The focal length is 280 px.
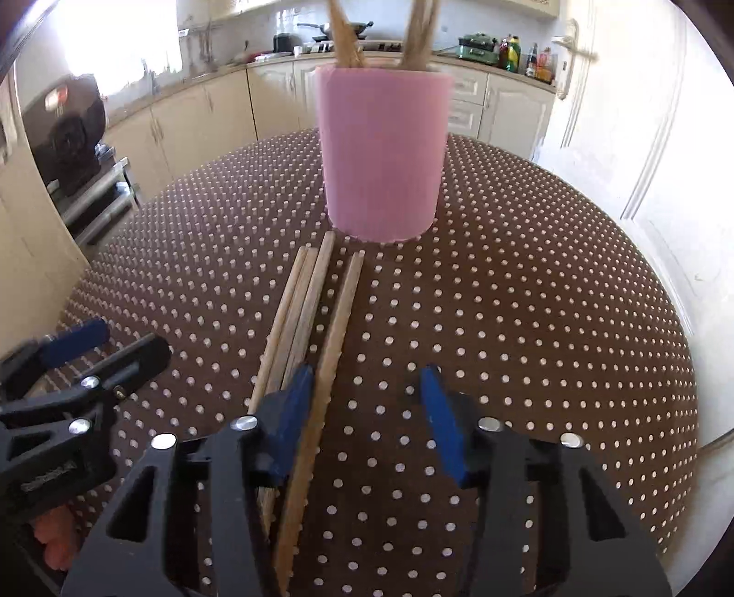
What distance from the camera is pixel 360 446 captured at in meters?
0.110

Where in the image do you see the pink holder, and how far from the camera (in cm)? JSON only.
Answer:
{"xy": [382, 155], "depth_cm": 13.6}

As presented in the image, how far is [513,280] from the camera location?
168 millimetres

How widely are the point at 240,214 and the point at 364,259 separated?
11.7 cm

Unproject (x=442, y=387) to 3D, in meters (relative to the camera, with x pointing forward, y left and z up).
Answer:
(0.097, -0.027, -0.032)

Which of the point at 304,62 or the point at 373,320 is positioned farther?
the point at 304,62

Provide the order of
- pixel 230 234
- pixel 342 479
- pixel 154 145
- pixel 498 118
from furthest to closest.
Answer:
1. pixel 498 118
2. pixel 154 145
3. pixel 230 234
4. pixel 342 479

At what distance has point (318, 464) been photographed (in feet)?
0.342

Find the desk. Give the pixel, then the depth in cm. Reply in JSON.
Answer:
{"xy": [551, 298], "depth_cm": 15.9}

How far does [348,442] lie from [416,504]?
0.040 meters

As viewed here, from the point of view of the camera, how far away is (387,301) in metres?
0.157

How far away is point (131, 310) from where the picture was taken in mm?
151

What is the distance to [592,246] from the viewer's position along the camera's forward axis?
195 mm

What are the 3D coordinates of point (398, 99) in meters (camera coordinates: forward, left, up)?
(0.110, -0.015, 0.094)

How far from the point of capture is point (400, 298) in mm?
159

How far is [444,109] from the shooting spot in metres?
0.120

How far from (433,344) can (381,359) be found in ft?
0.091

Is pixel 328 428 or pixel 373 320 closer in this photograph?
pixel 328 428

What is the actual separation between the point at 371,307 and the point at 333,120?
106mm
